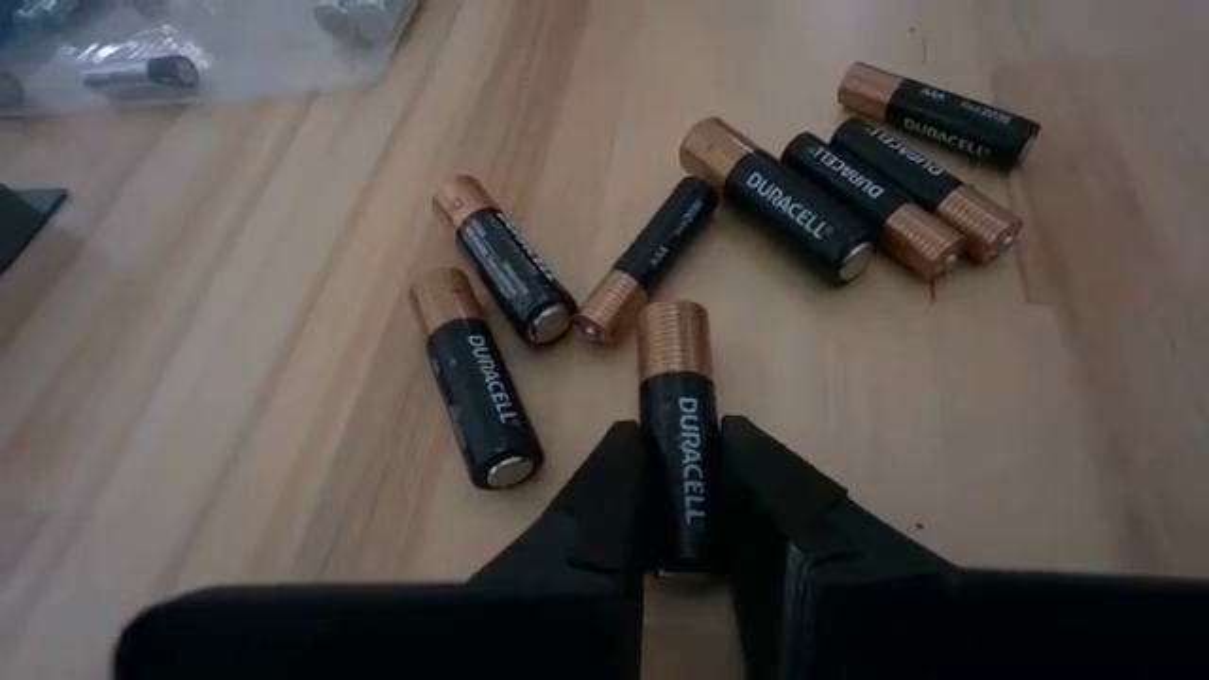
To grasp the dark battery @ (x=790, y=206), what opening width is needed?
0.4 inches

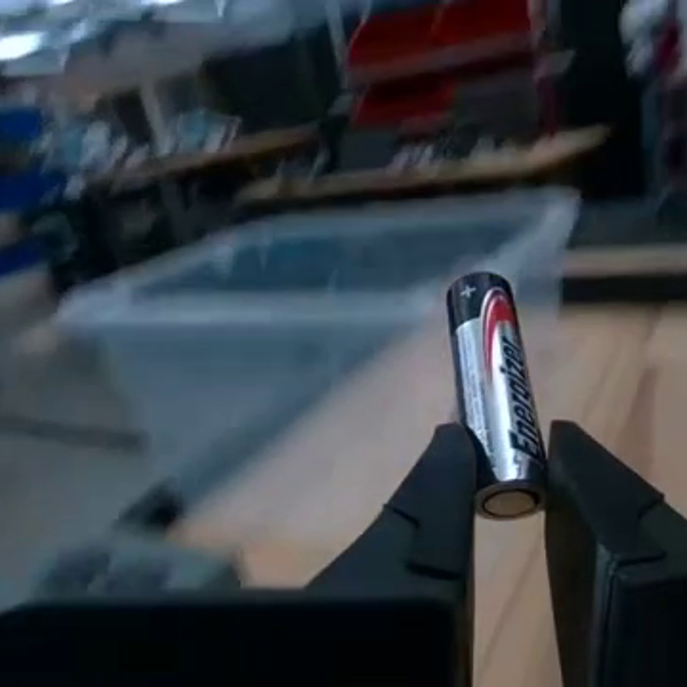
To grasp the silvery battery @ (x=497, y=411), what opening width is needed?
0.5 inches

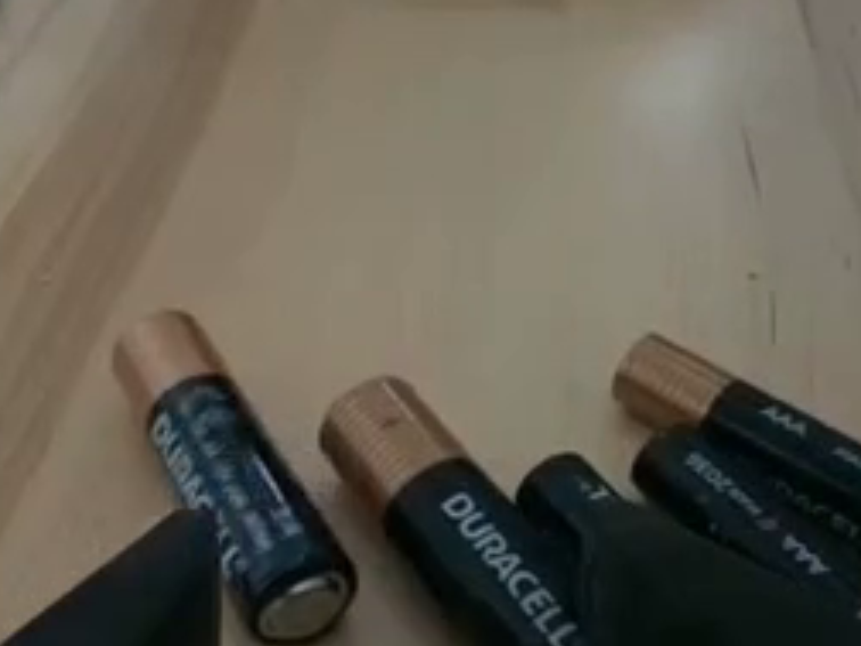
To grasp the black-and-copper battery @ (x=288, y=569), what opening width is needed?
0.5 inches

